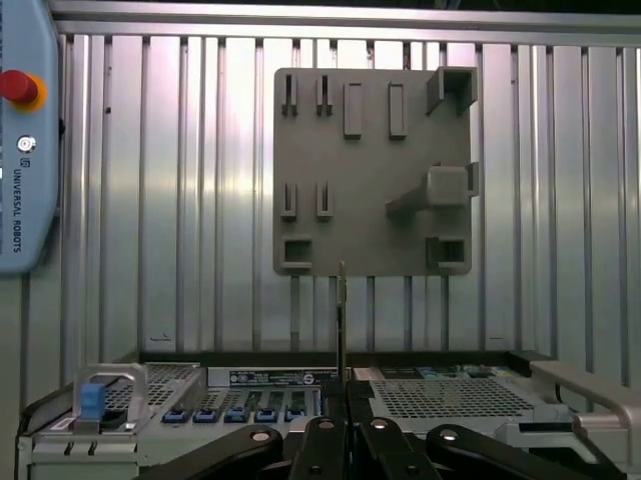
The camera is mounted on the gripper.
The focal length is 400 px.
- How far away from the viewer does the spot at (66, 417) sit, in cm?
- 26 cm.
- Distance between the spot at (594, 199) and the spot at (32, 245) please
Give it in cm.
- 58 cm.
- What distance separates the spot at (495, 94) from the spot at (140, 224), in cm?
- 40 cm.
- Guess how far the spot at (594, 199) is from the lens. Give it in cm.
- 43 cm.
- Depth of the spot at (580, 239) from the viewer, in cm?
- 43 cm.
